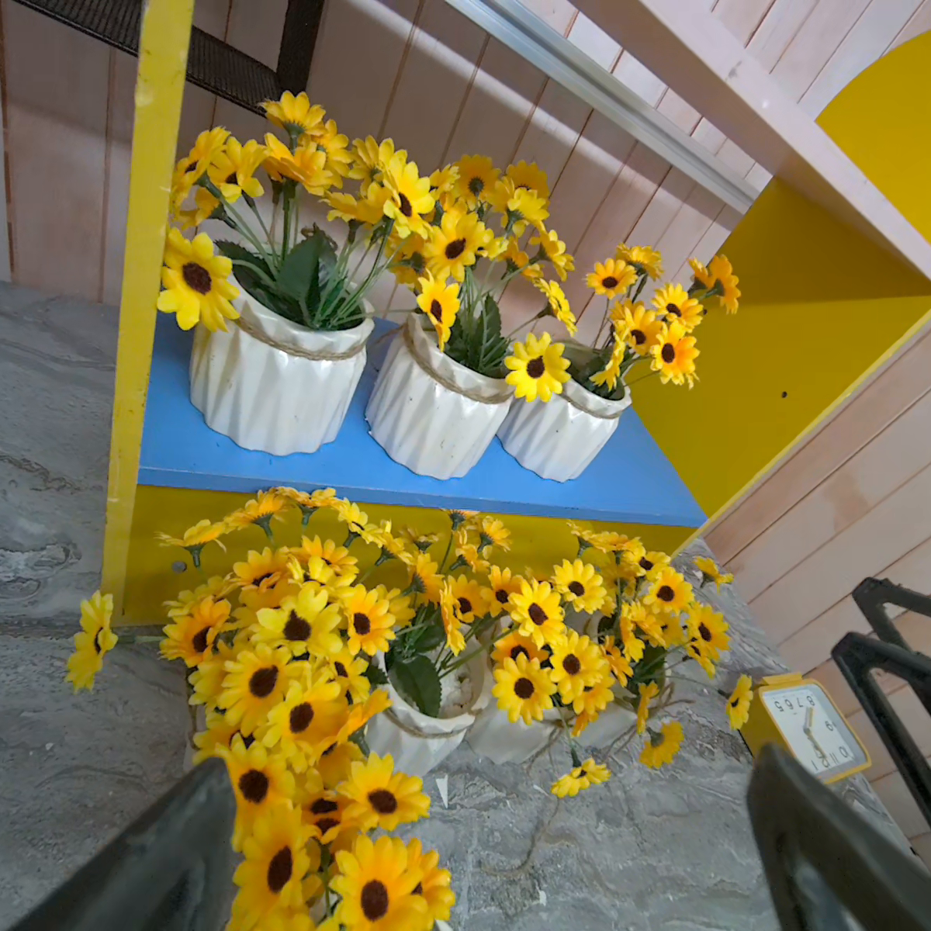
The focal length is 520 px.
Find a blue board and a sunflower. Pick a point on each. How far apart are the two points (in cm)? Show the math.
Blue board: pixel (631, 489), depth ≈ 48.8 cm
Sunflower: pixel (522, 683), depth ≈ 31.1 cm
Offset in the image plane ≈ 15.3 cm
Depth offset = 48.8 - 31.1 = 17.7 cm
Total distance = √(offset in the image plane² + depth offset²) = √(15.3² + 17.7²) = 23.4 cm
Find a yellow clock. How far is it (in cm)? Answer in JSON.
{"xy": [796, 719], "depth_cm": 57.2}
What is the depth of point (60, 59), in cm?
39.7
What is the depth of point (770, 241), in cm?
49.6
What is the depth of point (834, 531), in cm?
74.2
